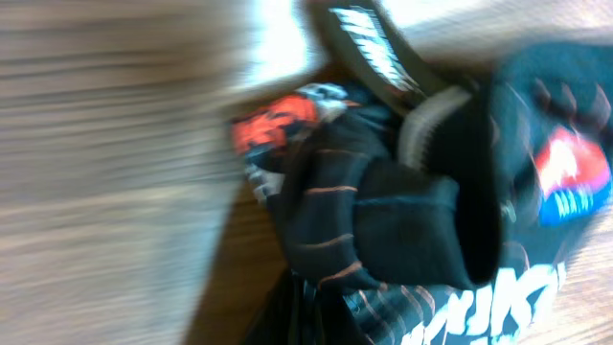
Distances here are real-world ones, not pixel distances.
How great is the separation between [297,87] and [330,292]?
0.08 m

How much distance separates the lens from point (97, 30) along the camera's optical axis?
101 mm

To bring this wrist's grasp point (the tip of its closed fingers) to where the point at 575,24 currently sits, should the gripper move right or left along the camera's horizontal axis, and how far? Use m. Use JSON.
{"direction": "right", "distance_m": 0.119}

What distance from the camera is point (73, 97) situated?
0.11m

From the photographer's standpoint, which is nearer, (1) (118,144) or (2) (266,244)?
(1) (118,144)

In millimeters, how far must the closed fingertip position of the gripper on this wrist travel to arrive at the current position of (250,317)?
91

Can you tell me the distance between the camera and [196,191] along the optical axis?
0.433 ft

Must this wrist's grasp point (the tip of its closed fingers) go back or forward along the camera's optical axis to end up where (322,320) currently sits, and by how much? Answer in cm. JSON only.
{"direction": "back", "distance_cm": 3.3}

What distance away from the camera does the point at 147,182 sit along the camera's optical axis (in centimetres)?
12.6

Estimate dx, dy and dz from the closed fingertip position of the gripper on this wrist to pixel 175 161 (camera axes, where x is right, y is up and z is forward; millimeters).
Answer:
(-52, 38, 29)

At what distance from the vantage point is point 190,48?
0.11 meters

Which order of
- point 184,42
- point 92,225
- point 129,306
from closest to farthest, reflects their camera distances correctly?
1. point 184,42
2. point 92,225
3. point 129,306

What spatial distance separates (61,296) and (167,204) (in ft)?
0.22

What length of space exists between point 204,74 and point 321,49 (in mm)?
45

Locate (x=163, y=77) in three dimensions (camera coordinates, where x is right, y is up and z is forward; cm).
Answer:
(-5.2, 3.4, 11.1)

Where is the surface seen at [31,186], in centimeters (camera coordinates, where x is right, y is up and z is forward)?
(-10.5, -0.5, 11.7)

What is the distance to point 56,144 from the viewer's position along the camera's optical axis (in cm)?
11.3

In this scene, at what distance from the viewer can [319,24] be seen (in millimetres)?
115

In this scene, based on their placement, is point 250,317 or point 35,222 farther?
point 250,317

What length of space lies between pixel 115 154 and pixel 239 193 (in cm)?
5.0

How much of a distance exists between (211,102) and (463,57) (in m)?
0.11

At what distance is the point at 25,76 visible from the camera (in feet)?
0.34

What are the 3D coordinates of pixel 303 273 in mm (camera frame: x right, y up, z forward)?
(-1, -27, 83)

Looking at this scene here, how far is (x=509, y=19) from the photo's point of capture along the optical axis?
12.9 cm

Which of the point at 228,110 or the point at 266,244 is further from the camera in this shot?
the point at 266,244

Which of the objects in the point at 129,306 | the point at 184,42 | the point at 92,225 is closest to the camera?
the point at 184,42

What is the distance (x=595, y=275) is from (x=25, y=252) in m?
0.34
